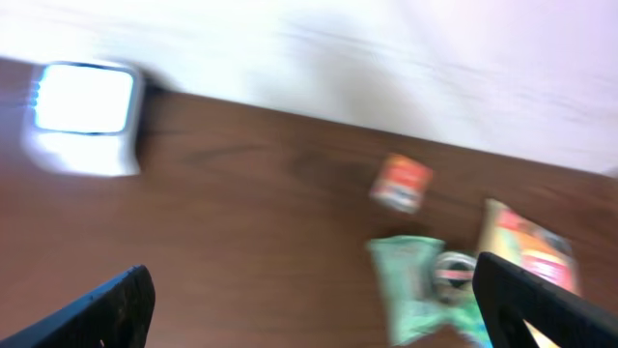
Is the teal pouch at [404, 254] located on the left relative to the gripper in this image? True or false?
false

Still short of the teal pouch at [404, 254] after the jaws advance 500 mm straight ahead? True or false?
false

